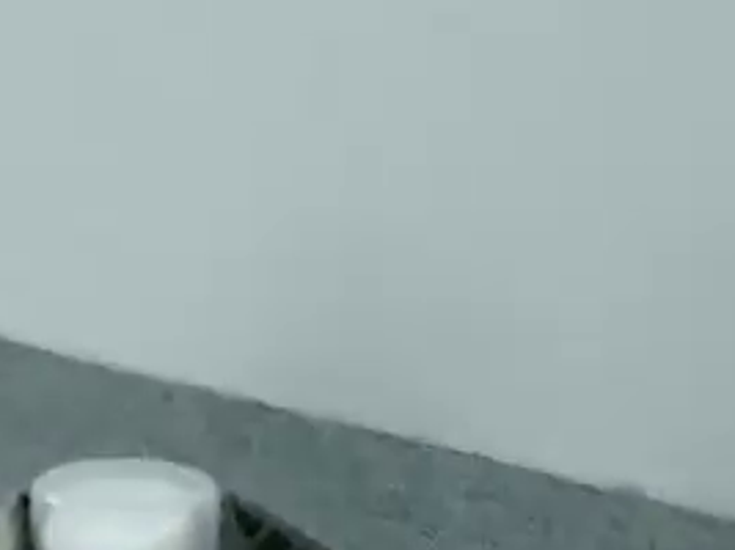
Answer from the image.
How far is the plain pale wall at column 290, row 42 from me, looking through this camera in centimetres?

roughly 44.8 centimeters

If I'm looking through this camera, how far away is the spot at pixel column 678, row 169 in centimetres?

roughly 47.8 centimeters

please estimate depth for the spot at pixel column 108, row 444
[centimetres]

roughly 44.7 centimeters

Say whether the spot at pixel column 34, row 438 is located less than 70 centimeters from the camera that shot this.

yes

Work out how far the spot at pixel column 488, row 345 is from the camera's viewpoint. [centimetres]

roughly 50.4 centimeters

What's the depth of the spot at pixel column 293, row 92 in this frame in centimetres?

roughly 45.5 centimeters

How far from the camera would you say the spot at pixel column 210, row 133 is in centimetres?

roughly 46.1 centimeters

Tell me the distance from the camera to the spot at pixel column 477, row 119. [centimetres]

roughly 46.4 centimeters

